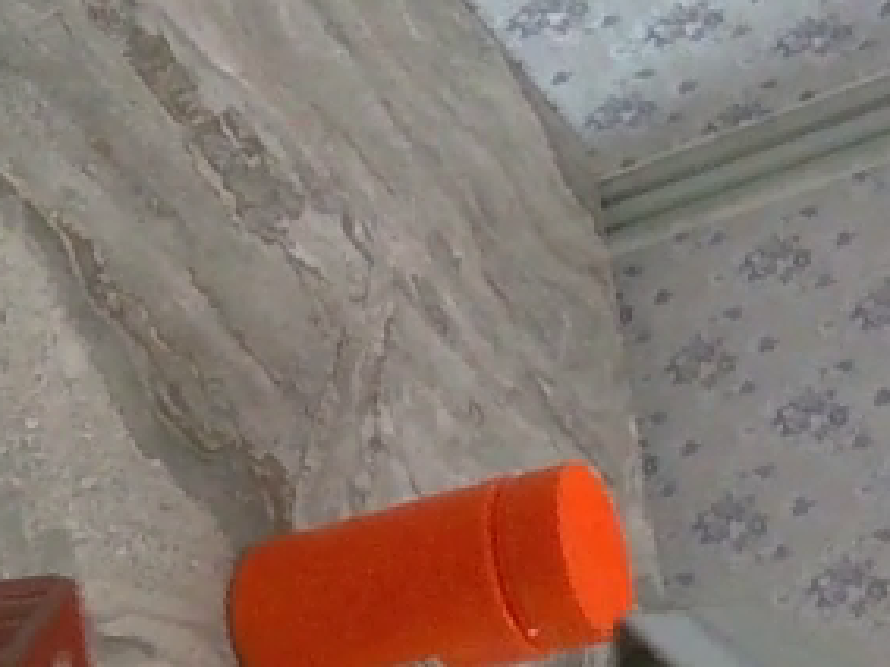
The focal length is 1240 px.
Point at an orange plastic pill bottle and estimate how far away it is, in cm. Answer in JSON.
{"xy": [504, 571], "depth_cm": 32.7}
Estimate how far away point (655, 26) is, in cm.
74.7
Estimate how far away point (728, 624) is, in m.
0.17
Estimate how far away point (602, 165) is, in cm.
87.4
